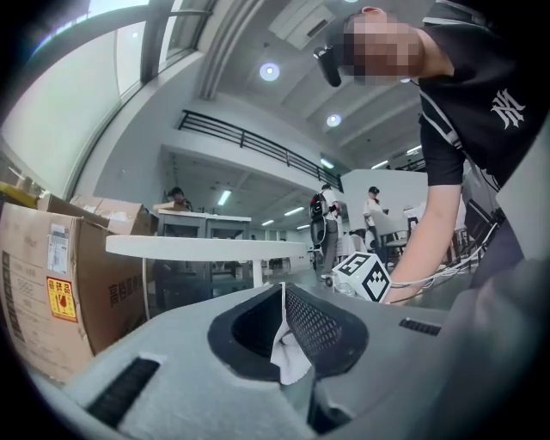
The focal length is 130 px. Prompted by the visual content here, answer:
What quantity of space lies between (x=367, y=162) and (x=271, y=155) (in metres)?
7.023

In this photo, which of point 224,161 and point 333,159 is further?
point 333,159

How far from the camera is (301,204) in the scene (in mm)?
5553

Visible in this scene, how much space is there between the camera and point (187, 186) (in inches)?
151.89

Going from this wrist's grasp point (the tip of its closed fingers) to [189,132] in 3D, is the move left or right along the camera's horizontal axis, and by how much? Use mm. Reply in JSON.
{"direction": "left", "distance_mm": 1907}

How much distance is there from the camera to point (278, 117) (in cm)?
404.8

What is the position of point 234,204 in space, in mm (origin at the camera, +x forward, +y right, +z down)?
(5397, -1889, -673)

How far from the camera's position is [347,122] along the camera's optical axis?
486.0cm

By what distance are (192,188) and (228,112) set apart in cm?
277.5

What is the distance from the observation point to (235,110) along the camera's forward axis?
3.222 metres

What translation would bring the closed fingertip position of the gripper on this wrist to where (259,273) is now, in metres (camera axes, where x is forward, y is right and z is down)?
(0.070, -0.034, 0.025)

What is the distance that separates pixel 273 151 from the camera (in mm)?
3702

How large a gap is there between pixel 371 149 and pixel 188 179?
8910 mm

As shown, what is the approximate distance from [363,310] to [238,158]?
3202 mm

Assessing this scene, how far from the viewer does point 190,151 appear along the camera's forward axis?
86.58 inches

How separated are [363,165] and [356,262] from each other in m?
9.626

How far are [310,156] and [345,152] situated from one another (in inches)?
129.12

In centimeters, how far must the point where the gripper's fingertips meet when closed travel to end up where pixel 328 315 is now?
5.3

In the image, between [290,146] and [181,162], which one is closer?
[181,162]

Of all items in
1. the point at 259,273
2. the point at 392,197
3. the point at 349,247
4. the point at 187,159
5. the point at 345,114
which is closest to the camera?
the point at 259,273

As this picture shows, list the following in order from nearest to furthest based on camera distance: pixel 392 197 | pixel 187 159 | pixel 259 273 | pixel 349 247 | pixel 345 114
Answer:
pixel 259 273 < pixel 349 247 < pixel 187 159 < pixel 392 197 < pixel 345 114

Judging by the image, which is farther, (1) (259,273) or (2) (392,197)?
(2) (392,197)

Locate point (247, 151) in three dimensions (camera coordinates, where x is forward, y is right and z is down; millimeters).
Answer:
(2888, -752, -1647)

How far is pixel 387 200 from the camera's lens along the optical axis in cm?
367.6

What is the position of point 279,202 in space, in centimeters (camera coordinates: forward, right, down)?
(540.4, 6.3, -72.9)

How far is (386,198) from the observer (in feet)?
12.186

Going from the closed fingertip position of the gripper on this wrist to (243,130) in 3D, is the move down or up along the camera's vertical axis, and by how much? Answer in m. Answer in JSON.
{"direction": "up", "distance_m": 2.605}
